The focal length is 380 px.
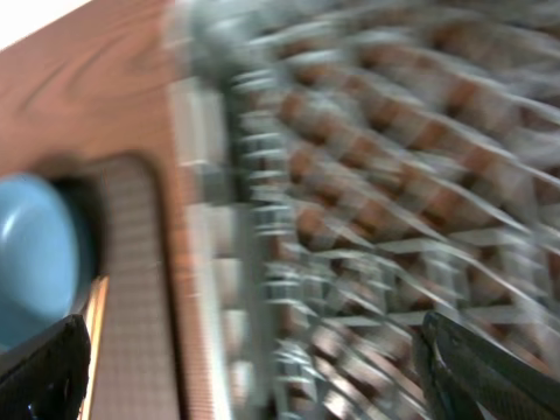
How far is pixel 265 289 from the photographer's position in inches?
13.50

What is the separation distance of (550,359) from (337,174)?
19.9 cm

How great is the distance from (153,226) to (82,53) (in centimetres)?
24.0

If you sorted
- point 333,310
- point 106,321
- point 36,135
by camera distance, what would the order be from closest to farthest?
point 333,310, point 106,321, point 36,135

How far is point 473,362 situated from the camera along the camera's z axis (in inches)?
3.01

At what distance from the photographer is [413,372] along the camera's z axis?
1.015ft

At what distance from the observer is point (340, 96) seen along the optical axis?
12.92 inches

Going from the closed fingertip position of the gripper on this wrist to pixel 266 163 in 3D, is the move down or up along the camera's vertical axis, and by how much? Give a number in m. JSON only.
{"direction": "up", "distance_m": 0.076}

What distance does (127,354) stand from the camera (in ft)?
1.336

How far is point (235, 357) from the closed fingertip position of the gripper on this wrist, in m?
0.205

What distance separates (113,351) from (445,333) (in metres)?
0.420

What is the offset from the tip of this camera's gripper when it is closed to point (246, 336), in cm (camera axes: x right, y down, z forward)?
(-1.9, 6.8, 21.0)

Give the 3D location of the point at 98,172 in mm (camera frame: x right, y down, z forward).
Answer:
(-214, -45, 427)

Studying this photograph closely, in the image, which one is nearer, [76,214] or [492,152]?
[492,152]

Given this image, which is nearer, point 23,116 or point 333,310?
point 333,310

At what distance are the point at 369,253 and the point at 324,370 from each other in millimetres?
109

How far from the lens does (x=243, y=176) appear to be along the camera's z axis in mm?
348

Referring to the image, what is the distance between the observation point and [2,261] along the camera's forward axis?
45.8 cm

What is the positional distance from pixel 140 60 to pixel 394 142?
29.1cm

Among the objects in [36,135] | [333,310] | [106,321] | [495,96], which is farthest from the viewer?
[36,135]

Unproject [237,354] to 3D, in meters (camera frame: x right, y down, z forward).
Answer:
(-0.033, 0.110, 0.287)

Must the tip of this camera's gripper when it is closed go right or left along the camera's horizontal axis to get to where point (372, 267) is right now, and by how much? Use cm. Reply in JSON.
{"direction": "right", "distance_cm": 8.3}

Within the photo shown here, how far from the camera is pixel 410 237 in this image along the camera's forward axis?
12.17 inches

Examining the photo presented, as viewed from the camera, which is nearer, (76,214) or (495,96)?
(495,96)

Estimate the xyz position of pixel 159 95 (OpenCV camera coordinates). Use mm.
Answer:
(-133, -126, 403)

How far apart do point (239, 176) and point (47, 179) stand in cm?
28.3

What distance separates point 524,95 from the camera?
0.284 meters
